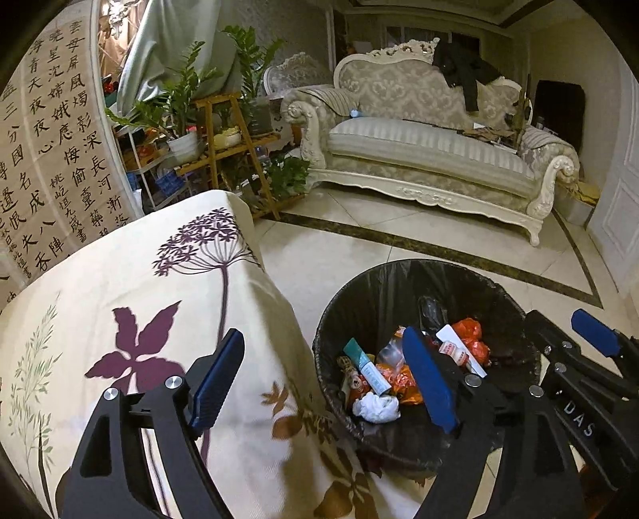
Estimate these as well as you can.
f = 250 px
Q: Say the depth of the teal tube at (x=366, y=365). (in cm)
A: roughly 27.9 centimetres
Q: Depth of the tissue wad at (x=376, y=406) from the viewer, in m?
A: roughly 0.241 metres
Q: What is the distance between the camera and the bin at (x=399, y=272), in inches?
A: roughly 12.8 inches
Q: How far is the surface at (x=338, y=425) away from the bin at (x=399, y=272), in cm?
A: roughly 21.3 centimetres
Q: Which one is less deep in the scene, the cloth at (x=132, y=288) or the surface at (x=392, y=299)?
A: the cloth at (x=132, y=288)
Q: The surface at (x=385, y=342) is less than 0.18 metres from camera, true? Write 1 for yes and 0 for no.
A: 0
